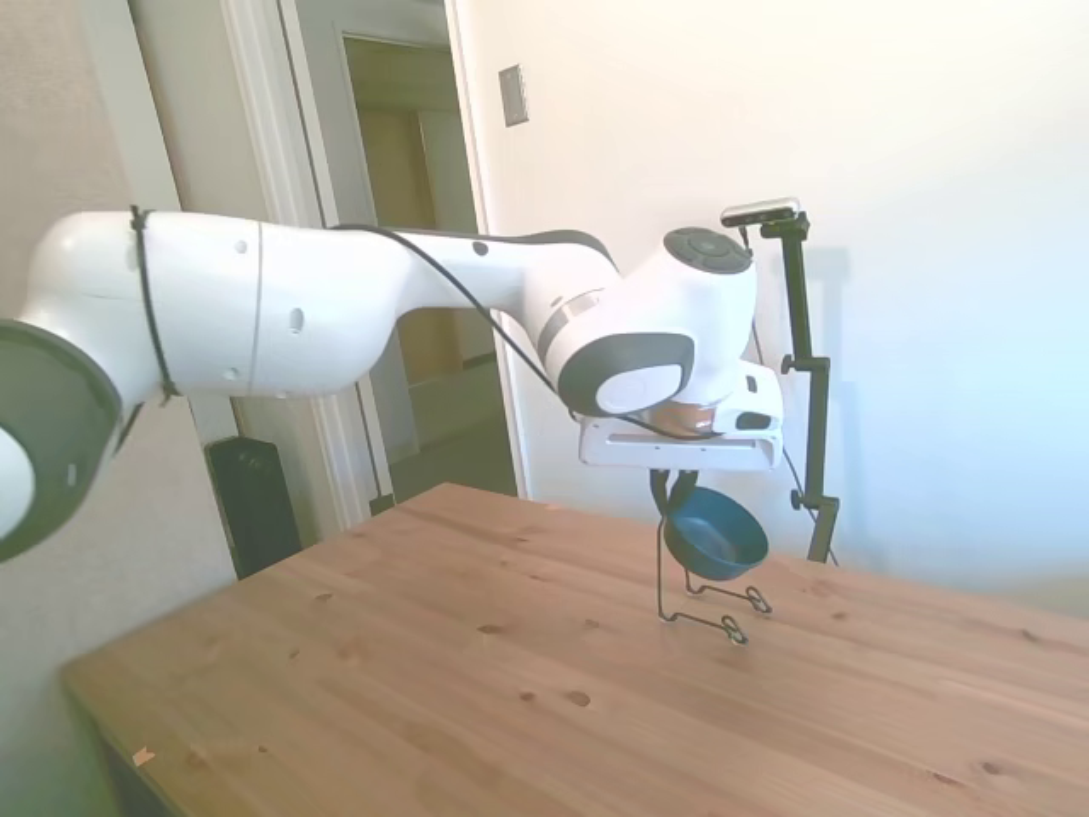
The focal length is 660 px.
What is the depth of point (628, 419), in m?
0.622
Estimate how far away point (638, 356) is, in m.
0.486
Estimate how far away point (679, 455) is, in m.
0.651
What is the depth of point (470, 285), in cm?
54.3
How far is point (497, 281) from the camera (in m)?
0.555
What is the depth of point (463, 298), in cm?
55.1
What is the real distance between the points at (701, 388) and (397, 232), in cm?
27.4
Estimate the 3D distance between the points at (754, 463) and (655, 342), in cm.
22.6
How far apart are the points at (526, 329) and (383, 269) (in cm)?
15.4
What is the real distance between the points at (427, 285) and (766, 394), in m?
0.312
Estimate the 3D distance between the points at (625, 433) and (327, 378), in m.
0.313
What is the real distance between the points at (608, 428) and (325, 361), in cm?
30.4
